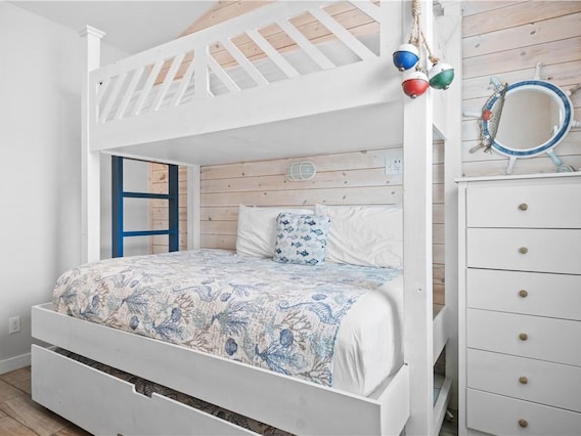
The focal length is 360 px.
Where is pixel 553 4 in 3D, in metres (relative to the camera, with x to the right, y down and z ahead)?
(1.27, -1.03, 1.81)

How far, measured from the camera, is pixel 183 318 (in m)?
1.36

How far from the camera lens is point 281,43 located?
8.96 feet

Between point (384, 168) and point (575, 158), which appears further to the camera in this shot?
point (384, 168)

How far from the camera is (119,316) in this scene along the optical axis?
155 centimetres

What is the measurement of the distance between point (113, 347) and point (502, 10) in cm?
251

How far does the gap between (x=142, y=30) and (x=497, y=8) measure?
8.54ft

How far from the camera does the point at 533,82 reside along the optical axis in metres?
1.83

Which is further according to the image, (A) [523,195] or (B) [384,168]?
(B) [384,168]

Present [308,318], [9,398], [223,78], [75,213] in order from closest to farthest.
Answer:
[308,318], [223,78], [9,398], [75,213]

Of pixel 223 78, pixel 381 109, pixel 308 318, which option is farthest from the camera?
pixel 223 78

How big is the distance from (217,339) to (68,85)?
2480 millimetres

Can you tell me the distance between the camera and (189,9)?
301 centimetres

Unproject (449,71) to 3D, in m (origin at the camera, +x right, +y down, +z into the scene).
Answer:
(0.51, -0.47, 1.19)

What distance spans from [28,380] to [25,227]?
39.0 inches

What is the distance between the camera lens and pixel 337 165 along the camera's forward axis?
2423mm

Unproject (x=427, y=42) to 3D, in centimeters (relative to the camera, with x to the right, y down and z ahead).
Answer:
(45, -58, 122)

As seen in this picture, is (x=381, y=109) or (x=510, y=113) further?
(x=510, y=113)

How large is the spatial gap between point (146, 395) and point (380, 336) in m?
1.09

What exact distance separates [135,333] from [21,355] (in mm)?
1561

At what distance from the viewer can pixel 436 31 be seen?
1705 millimetres

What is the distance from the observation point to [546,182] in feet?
5.00

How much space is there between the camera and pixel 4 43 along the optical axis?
2.32 meters
